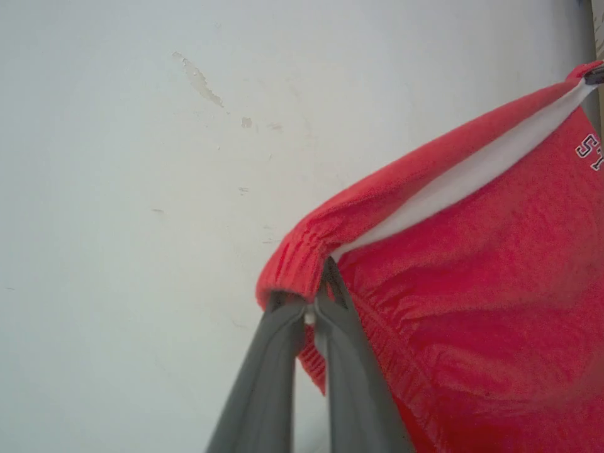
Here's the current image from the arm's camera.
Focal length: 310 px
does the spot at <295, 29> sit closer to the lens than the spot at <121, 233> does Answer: No.
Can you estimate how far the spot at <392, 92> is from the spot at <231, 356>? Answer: ~536 mm.
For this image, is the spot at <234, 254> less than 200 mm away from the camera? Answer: No.
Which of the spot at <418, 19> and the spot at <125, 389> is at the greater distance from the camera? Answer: The spot at <418, 19>.
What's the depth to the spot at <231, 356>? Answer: ~510 mm.
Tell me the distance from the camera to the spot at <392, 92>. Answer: ~558 mm.
